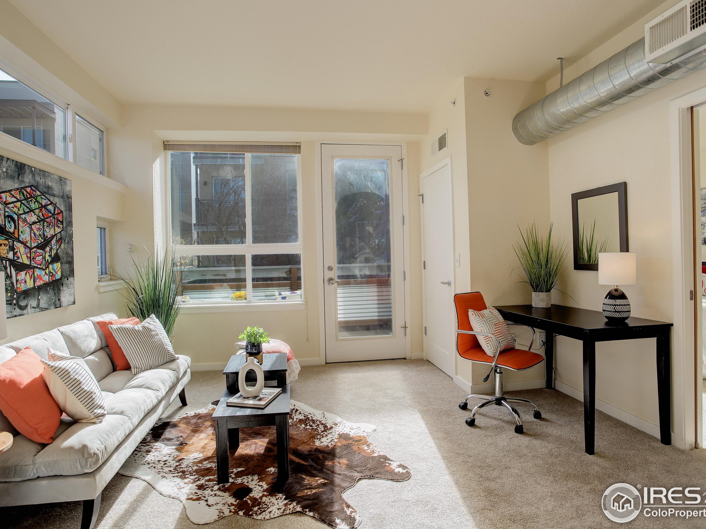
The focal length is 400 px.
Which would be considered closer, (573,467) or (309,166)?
(573,467)

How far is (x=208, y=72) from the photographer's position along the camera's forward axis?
346cm

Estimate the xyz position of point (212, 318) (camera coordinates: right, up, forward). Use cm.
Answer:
(-158, -60, 449)

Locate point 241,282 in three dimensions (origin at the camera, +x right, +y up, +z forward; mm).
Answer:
(-1299, -214, 4669)

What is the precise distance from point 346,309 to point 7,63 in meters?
3.62

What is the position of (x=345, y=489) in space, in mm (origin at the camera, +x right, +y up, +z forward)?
(-38, -1194, 2135)

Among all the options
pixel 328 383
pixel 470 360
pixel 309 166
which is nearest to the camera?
pixel 470 360

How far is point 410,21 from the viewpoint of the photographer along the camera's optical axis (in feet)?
9.01

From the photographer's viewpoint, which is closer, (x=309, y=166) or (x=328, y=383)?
(x=328, y=383)

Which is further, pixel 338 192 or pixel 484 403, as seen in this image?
pixel 338 192

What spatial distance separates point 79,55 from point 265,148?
1.91 metres

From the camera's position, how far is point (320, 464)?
240 cm

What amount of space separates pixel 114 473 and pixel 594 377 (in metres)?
2.81

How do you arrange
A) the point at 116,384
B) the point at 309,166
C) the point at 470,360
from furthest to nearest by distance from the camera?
the point at 309,166
the point at 470,360
the point at 116,384

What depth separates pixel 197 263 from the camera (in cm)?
459

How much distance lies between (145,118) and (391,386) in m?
3.71

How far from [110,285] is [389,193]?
3.10m

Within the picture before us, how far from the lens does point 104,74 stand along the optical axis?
3.48 m

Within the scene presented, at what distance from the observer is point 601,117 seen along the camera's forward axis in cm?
313

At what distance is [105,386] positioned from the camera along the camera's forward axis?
8.92 feet

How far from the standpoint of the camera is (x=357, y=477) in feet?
7.38

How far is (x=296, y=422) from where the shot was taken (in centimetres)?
300

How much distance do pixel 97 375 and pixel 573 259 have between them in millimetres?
3842
